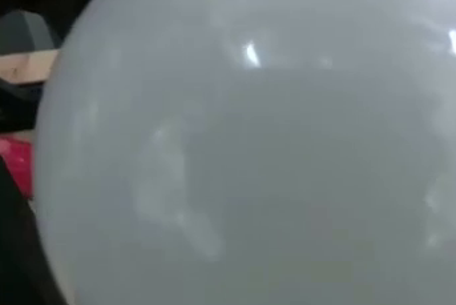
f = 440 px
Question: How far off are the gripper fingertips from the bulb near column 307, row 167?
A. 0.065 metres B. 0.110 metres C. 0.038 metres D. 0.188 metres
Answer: A

